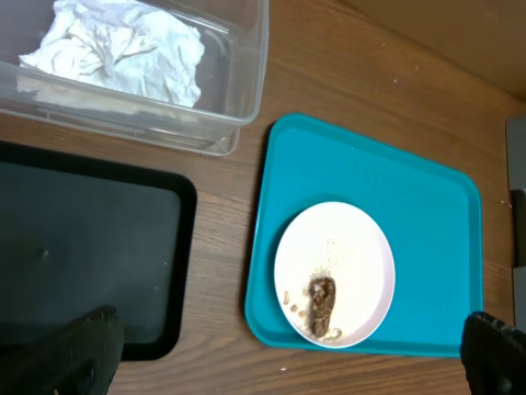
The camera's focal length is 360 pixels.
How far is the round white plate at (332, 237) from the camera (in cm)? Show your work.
True size ≈ 18.5 cm
Edges: (334, 202), (334, 347)
Apparent size = 347 - 202 = 145 px
Depth = focal length × true size / apparent size = 360 × 18.5 / 145 = 45.9 cm
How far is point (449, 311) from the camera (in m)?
0.57
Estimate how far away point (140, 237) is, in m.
0.38
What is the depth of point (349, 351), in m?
0.47
